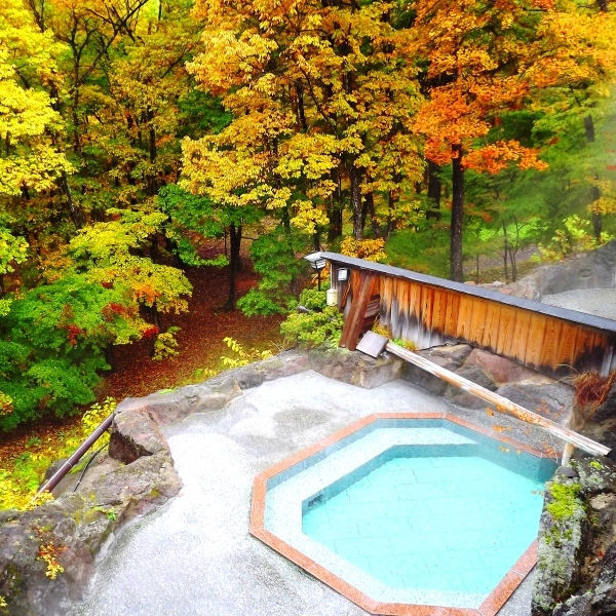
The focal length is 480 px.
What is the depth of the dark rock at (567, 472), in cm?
561.3
